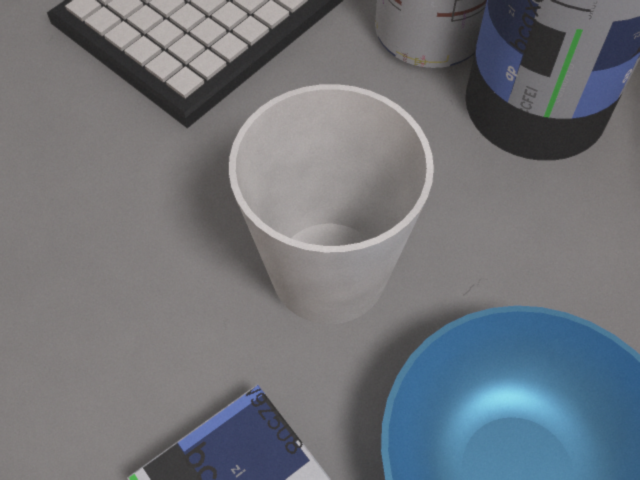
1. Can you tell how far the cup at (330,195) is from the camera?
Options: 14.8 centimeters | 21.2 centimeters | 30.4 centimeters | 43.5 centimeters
43.5 centimeters
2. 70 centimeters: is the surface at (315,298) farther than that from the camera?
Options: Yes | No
No
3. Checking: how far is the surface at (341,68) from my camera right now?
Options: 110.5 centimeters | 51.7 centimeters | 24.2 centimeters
51.7 centimeters
